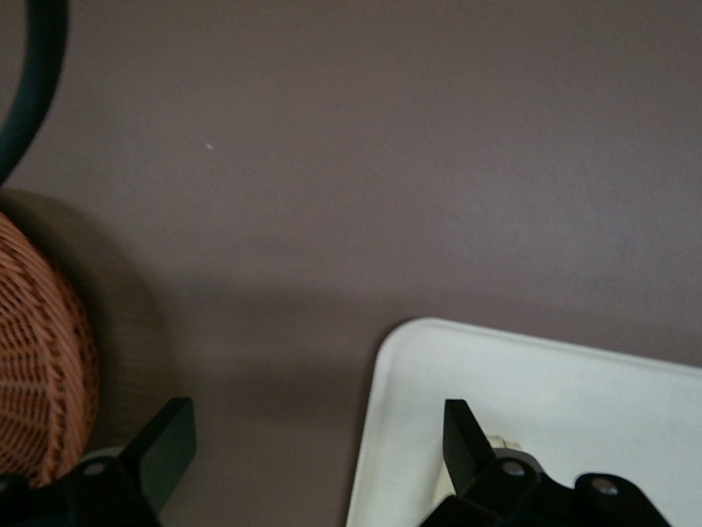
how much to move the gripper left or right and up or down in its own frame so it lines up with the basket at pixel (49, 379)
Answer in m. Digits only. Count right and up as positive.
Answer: (-0.162, -0.024)
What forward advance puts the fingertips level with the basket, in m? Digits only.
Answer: 0.077
